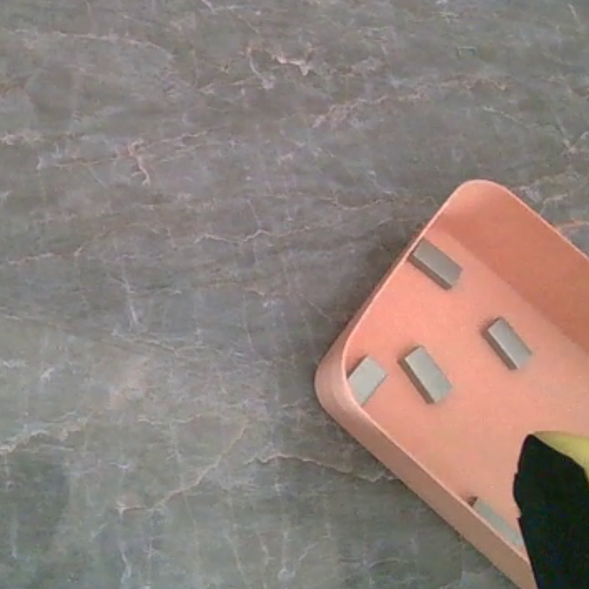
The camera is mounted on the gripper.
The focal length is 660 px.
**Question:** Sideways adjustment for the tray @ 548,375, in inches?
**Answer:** 6.4 inches right, approximately.

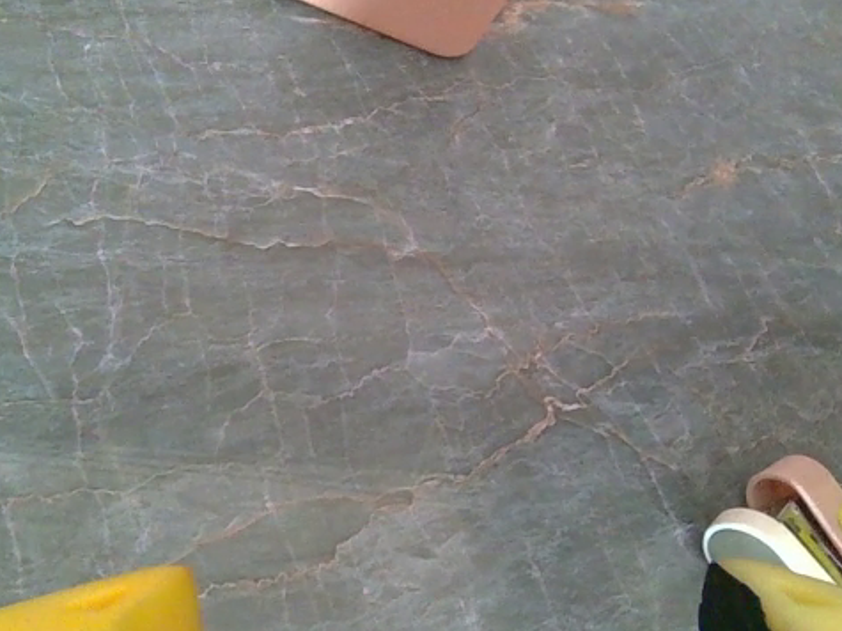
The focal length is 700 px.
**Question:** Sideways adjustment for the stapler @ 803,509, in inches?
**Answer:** 4.1 inches right, approximately.

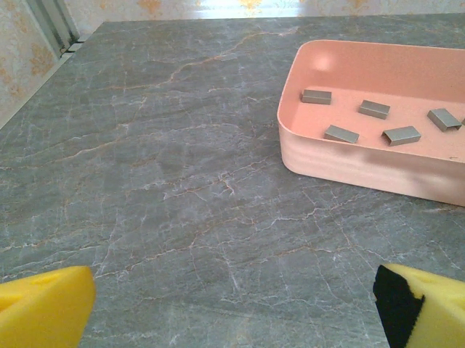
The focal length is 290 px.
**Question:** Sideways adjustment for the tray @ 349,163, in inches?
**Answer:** 2.9 inches right, approximately.

